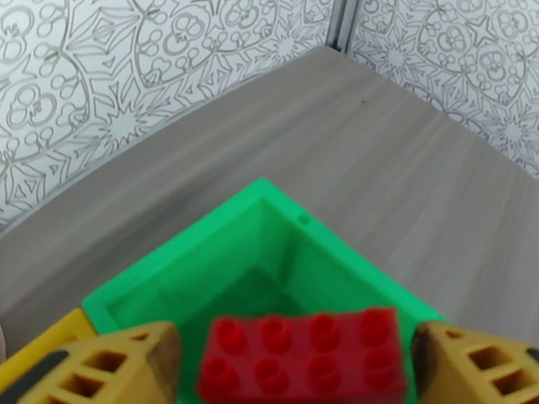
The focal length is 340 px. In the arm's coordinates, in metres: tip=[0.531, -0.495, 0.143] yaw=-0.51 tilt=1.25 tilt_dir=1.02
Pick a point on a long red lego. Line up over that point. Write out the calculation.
Long red lego: at (319, 365)
Where the gripper would land: (297, 345)
Gap right in the image ≈ 0.005 m
Gap up in the image ≈ -0.007 m
Image right, in the arm's axes = (cos(yaw), sin(yaw)) = (cos(-0.51), sin(-0.51)) = (0.873, -0.488)
Image up, in the arm's axes = (-sin(yaw), cos(yaw)) = (0.488, 0.873)
Move = gap right * image right + gap up * image up = 0.005 * (0.873, -0.488) + (-0.007) * (0.488, 0.873) = (0.001, -0.009) m
Goal = tip + move = (0.531, -0.495) + (0.001, -0.009) = (0.532, -0.504) m
Distance to move = sqrt(0.001^2 + (-0.009)^2) = 0.009 m
Lined up before moving (within 0.02 m)? 0.009 < 0.02, so yes
